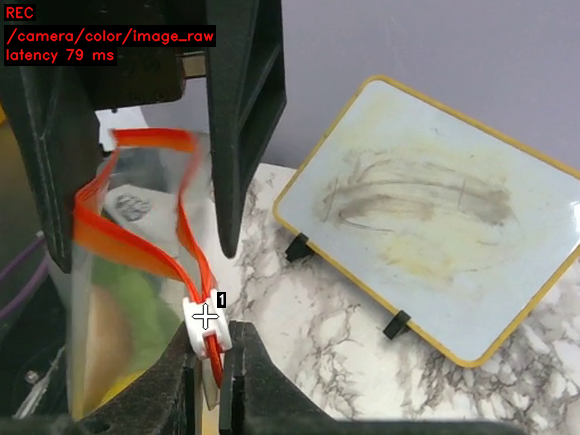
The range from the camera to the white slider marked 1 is 5 inches.
